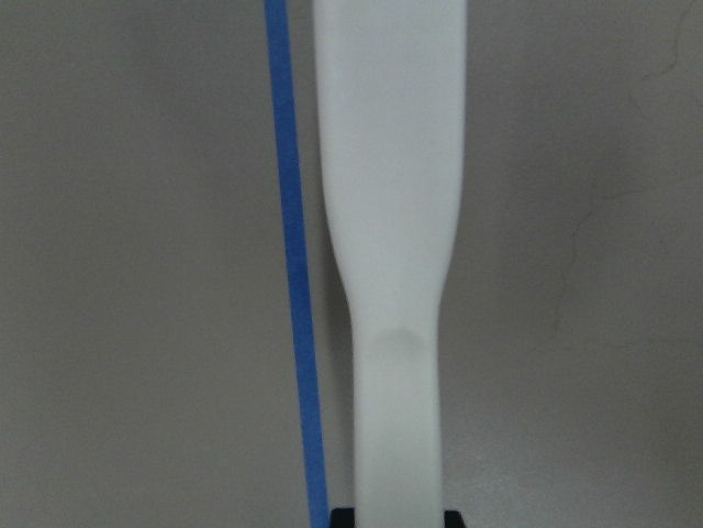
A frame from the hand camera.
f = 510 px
Do you think the point at 565,317 or the point at 402,51 is closer to the camera?
1) the point at 565,317
2) the point at 402,51
2
Which is nearest the camera out of the point at 434,194 and the point at 528,414?
1) the point at 528,414
2) the point at 434,194
2
Camera-to-point at 500,70 range?
1) 4.6 inches
2) 8.8 inches
2
Is the point at 35,51 less than 20 inches from the camera?
1) Yes
2) No
1
Could you tell me how far apart the point at 528,414 and the point at 402,51 really are?
1) 3.7 inches
2) 29.1 inches
3) 7.3 inches
4) 14.6 inches
3
Guess how far the point at 221,391 is from the lens.
1) 9.8 inches
2) 5.2 inches
3) 18.4 inches
4) 34.5 inches
1
